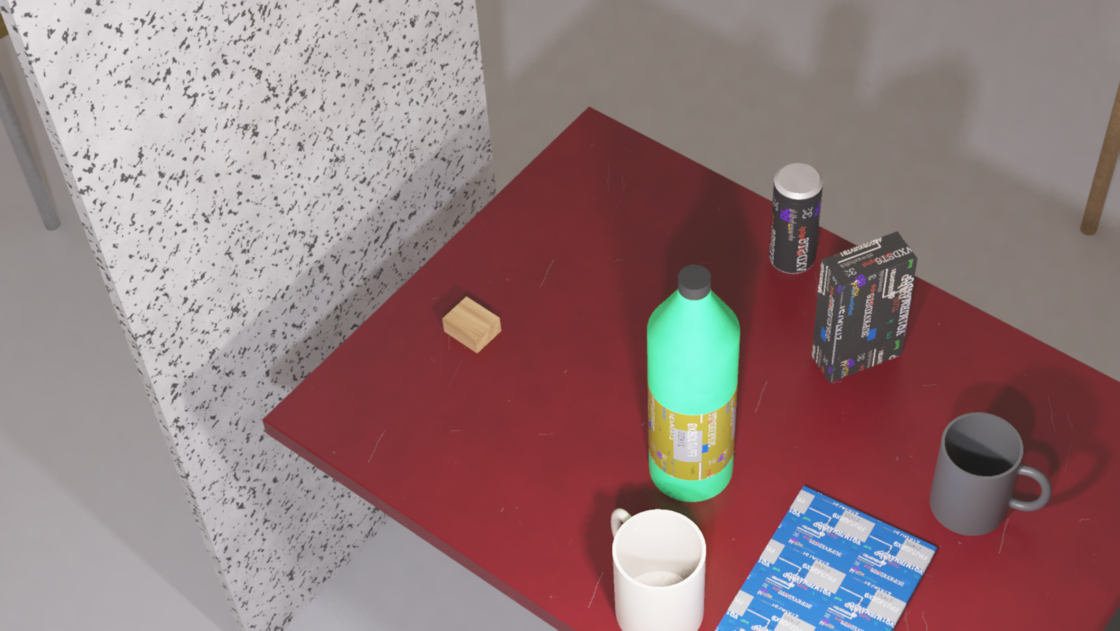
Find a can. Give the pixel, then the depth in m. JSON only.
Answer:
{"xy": [795, 218], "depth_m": 1.972}

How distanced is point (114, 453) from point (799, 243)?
1322mm

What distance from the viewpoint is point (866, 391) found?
6.381 ft

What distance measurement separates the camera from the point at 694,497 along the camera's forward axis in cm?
186.3

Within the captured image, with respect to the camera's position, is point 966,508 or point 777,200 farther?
point 777,200

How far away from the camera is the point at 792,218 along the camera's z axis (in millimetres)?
1974

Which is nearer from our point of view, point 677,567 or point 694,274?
point 694,274

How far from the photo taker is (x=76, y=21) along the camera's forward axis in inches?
67.44

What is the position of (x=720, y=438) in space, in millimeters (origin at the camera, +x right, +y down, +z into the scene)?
(159, 122, 1794)

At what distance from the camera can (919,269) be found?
3.010 meters

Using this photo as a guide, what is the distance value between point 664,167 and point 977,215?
1087mm

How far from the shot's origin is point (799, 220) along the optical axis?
1.975 metres

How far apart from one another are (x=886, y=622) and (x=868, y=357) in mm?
315

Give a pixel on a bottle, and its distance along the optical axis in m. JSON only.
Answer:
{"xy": [692, 389], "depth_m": 1.715}

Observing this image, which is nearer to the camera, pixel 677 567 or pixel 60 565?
pixel 677 567

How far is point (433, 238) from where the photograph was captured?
8.056 feet

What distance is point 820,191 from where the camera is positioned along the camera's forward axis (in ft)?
6.421

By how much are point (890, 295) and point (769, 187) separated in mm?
1280

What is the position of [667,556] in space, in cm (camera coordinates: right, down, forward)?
(10.7, 23.9, 179.1)
